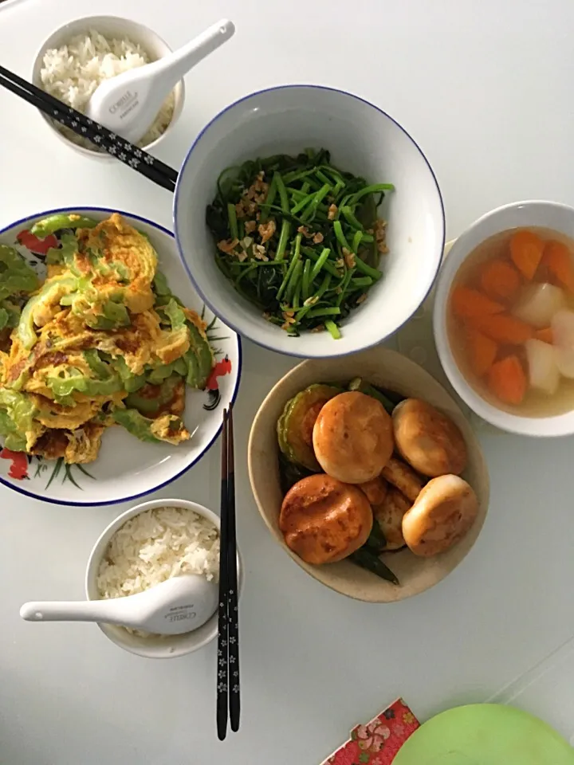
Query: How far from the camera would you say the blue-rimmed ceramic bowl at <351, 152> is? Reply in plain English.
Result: Its depth is about 77.6cm.
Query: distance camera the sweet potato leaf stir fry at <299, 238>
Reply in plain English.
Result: Somewhere near 76.2cm.
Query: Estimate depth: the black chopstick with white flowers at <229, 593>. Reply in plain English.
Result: The camera is 75.3cm from the black chopstick with white flowers at <229, 593>.
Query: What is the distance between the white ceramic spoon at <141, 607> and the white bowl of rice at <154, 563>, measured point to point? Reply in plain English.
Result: 3.9cm or so.
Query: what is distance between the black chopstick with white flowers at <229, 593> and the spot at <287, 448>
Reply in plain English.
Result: Straight line: 11.1cm.
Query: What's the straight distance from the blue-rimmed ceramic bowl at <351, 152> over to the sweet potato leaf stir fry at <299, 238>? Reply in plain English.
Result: About 7.5cm apart.
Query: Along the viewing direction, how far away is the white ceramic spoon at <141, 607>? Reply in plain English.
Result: About 76.0cm.
